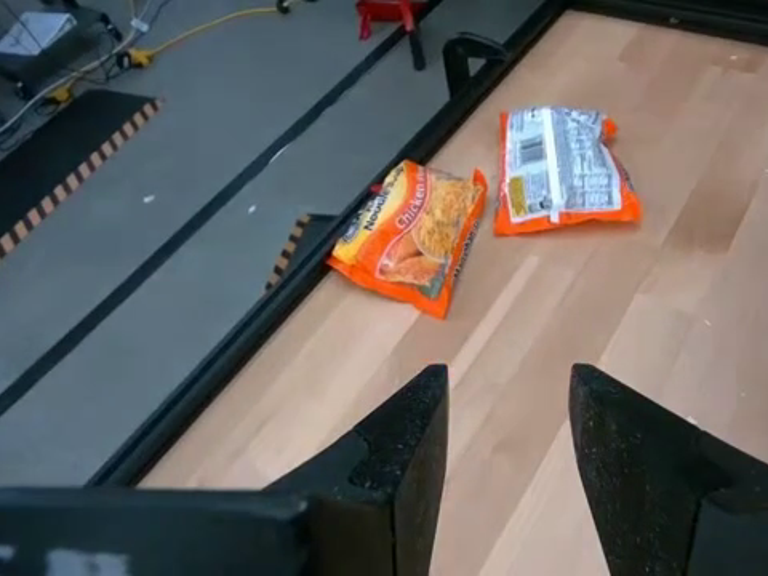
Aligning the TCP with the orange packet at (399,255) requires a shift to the left.
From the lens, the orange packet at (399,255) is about 42.1 centimetres away.
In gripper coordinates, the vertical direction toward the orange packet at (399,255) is down.
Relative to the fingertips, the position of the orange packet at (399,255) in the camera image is higher.
